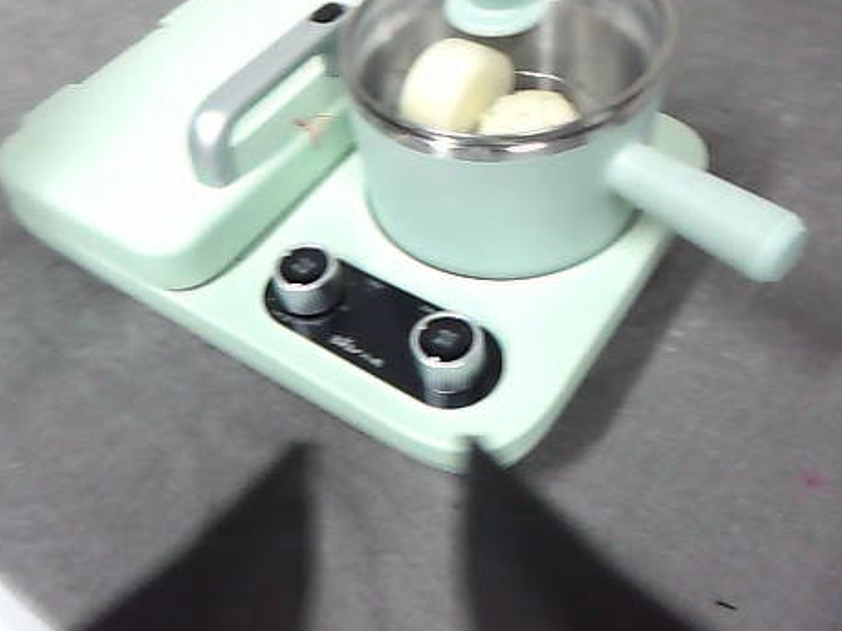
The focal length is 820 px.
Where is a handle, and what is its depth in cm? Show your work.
Location: (744, 229)
Edge pixels: (612, 160), (797, 259)
Size in pixels = sqrt((797 - 612)**2 + (259 - 160)**2) = 210 px
Real size ~ 8.6 cm
Depth = focal length * real size / size in pixels = 820 * 8.6 / 210 = 33.6 cm
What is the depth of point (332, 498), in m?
0.407
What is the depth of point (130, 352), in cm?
48.2
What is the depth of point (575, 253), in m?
0.407
